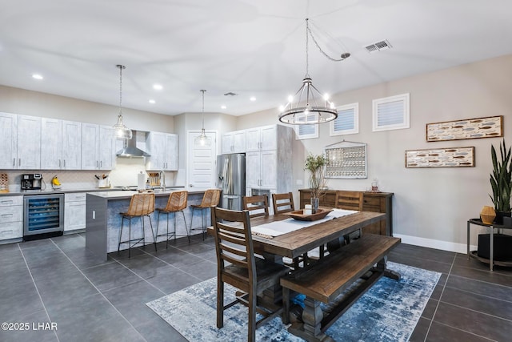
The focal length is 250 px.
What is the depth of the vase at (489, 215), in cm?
350.0
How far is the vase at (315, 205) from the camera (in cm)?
308.3
